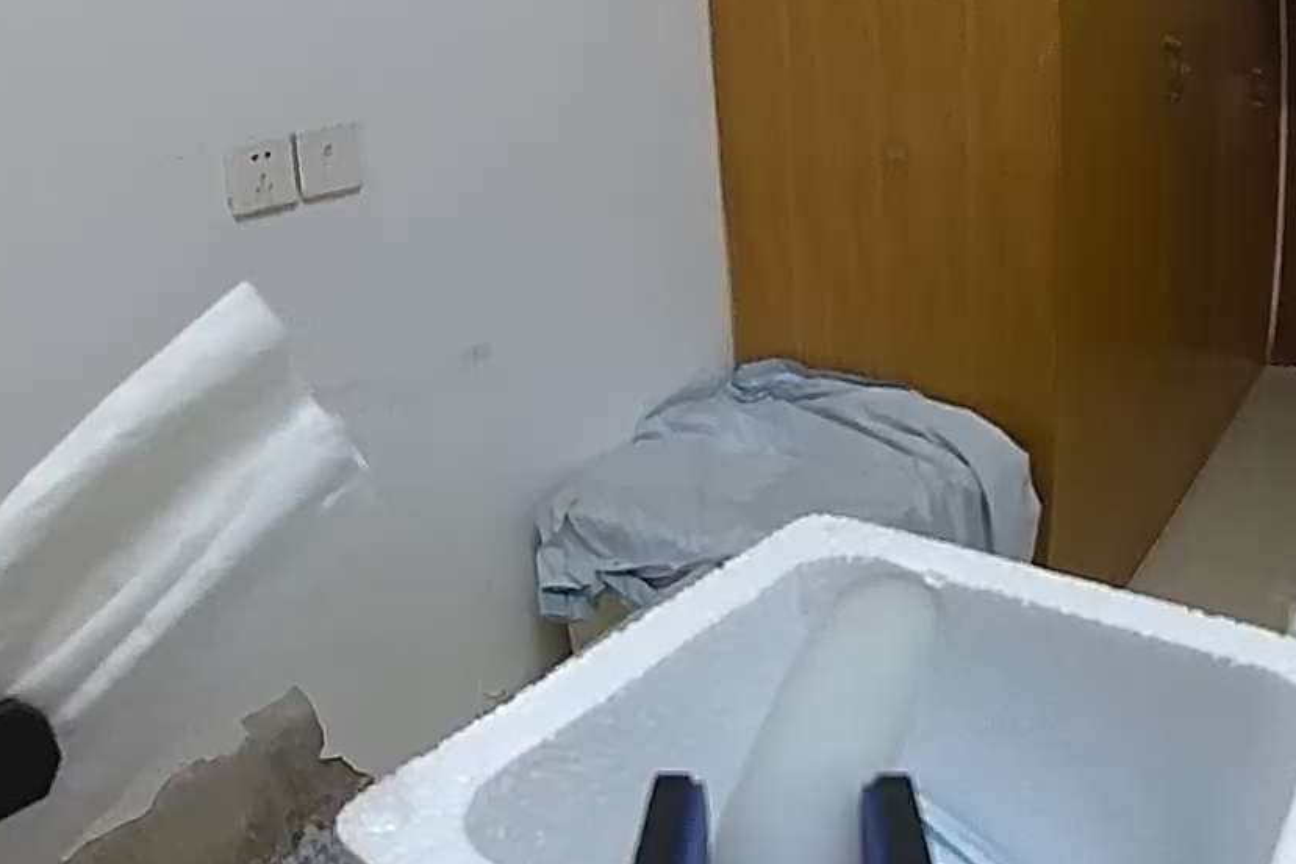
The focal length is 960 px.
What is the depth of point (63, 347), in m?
0.752
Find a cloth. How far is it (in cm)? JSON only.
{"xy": [762, 447], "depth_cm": 139.0}
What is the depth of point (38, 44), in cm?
62.1
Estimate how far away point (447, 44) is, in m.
1.028
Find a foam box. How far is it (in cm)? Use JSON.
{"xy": [1177, 772], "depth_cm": 22.9}
